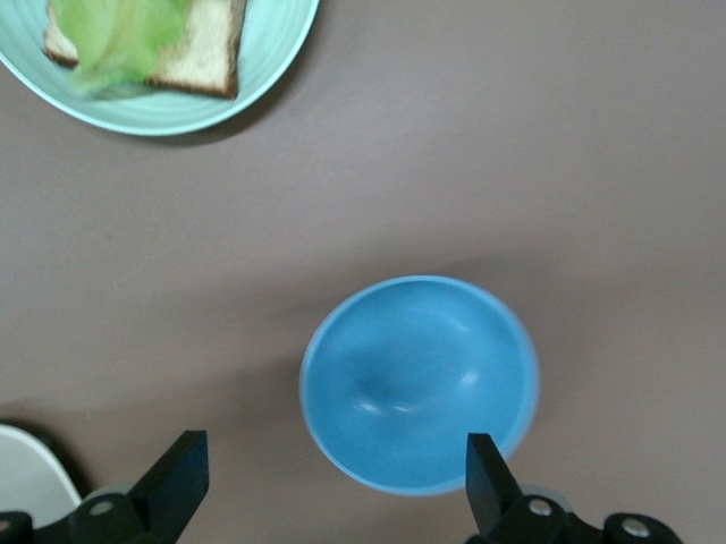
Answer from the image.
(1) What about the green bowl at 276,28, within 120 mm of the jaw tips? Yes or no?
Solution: no
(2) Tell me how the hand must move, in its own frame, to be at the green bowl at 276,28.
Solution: 43 mm left / 199 mm up / 109 mm forward
